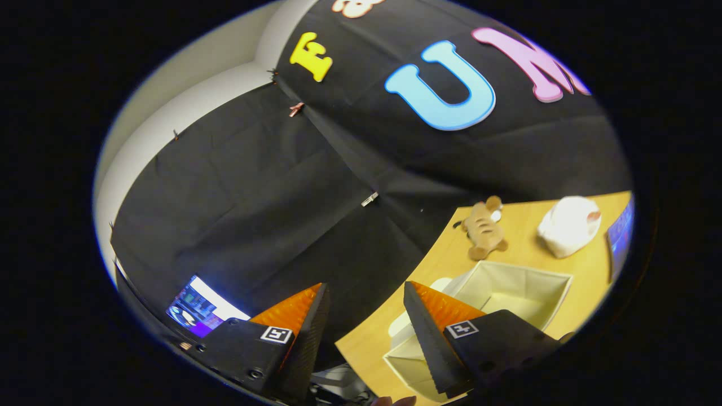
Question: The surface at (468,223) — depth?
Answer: approximately 22.1 in

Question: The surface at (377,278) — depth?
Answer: approximately 35.5 in

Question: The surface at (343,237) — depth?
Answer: approximately 34.2 in

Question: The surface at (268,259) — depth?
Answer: approximately 28.1 in

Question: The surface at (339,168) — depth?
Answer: approximately 36.6 in

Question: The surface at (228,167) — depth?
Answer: approximately 27.5 in

